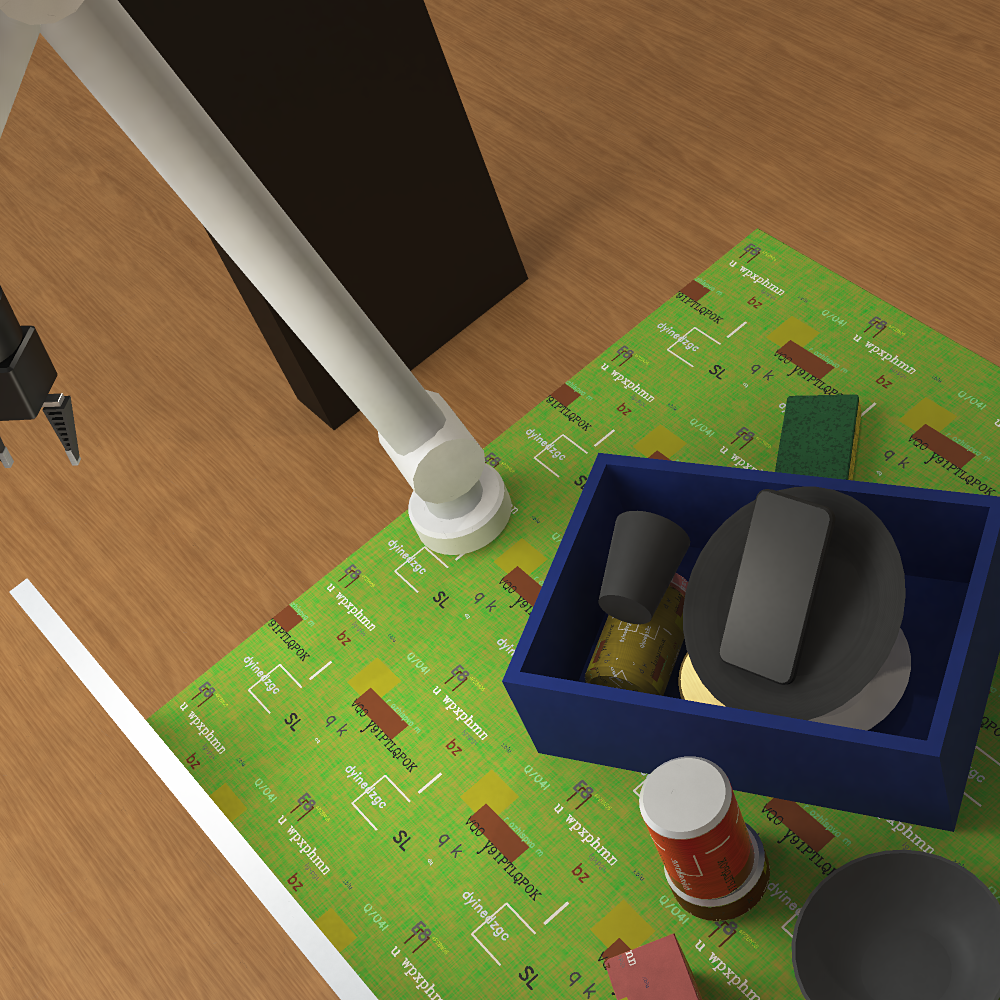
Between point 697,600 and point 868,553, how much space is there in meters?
0.161

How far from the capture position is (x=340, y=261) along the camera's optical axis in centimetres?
272.4

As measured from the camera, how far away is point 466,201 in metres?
2.817

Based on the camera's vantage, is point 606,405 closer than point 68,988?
Yes

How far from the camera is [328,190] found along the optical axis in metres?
2.643

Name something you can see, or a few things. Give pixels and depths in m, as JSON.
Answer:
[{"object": "sponge", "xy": [820, 436], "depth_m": 1.779}]

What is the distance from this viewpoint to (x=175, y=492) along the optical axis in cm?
290.8

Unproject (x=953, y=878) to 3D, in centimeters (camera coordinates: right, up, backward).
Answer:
(35.9, -30.0, -144.5)

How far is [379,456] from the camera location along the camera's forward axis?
2.830 m

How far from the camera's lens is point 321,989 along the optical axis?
89.44 inches

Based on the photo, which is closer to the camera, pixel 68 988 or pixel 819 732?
pixel 819 732

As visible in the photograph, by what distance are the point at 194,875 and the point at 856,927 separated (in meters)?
1.199

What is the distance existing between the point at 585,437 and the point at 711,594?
34.3 cm

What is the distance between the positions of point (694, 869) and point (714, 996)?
0.370 feet

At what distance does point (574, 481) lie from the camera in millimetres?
1867

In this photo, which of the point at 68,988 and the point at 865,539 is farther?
the point at 68,988

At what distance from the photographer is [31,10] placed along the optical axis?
129.5 centimetres

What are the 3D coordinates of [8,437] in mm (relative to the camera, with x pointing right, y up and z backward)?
(-838, 107, -3110)
